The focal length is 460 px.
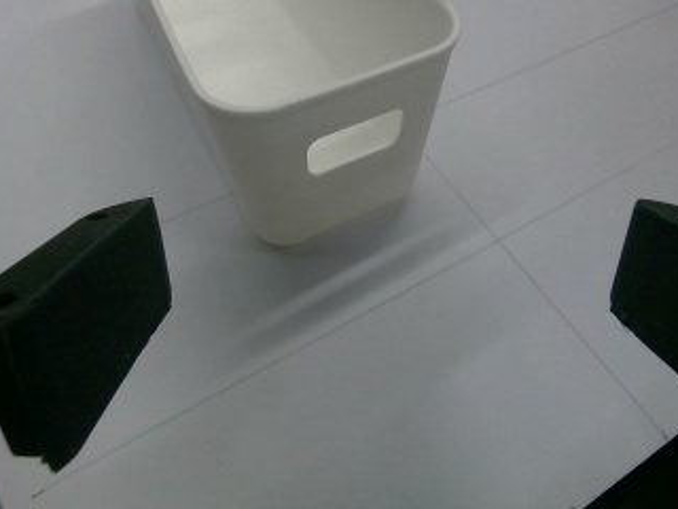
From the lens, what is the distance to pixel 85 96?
284mm

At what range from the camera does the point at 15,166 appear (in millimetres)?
257

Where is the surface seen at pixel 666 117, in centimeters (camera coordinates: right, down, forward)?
(19.6, -8.2, 26.4)

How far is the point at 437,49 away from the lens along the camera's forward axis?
0.504 feet

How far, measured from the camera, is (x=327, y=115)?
0.154 m

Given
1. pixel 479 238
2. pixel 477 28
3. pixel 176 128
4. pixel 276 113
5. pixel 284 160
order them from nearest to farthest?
1. pixel 276 113
2. pixel 284 160
3. pixel 479 238
4. pixel 176 128
5. pixel 477 28

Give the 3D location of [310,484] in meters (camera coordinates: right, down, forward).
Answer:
(-0.011, 0.086, 0.173)

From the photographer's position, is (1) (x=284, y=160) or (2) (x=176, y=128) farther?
(2) (x=176, y=128)

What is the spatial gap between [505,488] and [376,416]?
0.180 feet

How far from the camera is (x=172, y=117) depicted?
27.3 cm

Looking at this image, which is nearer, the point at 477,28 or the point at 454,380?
the point at 454,380

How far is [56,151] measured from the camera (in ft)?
0.858

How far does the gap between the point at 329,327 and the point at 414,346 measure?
0.038m

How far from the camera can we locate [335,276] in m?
0.217

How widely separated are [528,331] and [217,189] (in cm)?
16.9

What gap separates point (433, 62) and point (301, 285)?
0.365ft

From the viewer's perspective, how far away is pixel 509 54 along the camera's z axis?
0.971 ft

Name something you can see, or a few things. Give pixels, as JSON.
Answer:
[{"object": "slot handle", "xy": [354, 141]}]
